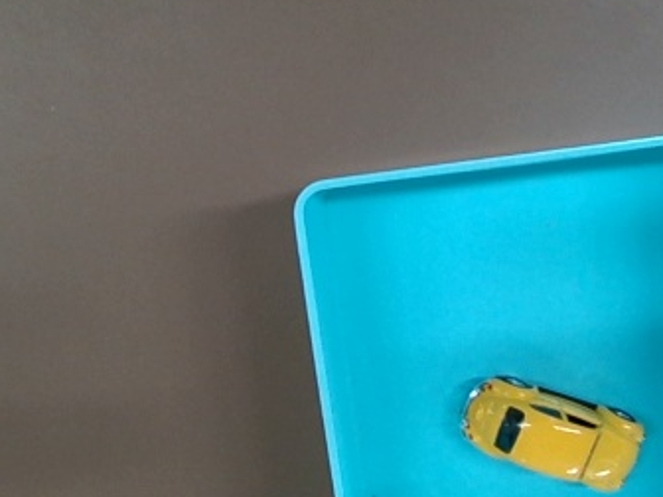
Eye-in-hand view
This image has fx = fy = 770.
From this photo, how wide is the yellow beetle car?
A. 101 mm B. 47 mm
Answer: B. 47 mm
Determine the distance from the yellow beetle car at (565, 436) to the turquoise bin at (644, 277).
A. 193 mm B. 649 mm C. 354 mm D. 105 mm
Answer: D. 105 mm
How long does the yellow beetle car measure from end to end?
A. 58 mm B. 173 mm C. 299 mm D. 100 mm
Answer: D. 100 mm
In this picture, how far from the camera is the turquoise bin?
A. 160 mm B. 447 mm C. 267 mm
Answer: B. 447 mm
